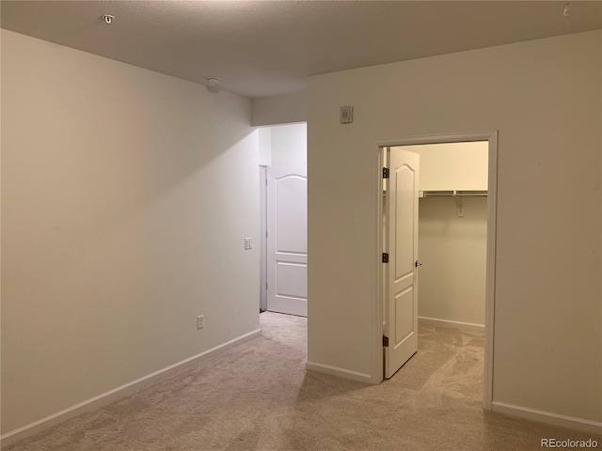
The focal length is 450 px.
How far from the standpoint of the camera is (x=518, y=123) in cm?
301

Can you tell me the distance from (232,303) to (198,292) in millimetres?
507

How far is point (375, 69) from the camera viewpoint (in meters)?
3.50

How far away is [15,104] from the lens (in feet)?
9.11

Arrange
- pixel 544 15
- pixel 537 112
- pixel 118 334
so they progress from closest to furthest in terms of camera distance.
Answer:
pixel 544 15, pixel 537 112, pixel 118 334

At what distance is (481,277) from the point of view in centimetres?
501

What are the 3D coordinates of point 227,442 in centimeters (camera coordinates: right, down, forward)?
(-46, 136, 281)

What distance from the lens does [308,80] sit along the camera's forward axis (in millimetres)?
3799

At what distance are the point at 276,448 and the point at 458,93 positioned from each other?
2673mm

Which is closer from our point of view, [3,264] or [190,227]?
[3,264]

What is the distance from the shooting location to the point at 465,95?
3.18 meters

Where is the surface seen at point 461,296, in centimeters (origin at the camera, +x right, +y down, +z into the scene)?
(183, 81, 513)

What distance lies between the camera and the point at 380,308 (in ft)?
12.0

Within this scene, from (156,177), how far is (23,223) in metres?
1.12

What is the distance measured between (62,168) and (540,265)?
3.27 metres

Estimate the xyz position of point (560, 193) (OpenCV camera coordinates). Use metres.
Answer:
(1.68, -0.21, 2.91)

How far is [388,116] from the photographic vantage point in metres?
3.48

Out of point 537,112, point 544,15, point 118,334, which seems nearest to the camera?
point 544,15

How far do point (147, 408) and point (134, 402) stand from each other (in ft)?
0.54

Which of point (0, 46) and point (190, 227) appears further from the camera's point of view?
point (190, 227)

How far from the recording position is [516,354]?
3.10 meters

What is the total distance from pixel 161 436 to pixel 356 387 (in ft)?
5.01

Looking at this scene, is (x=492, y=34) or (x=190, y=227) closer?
(x=492, y=34)
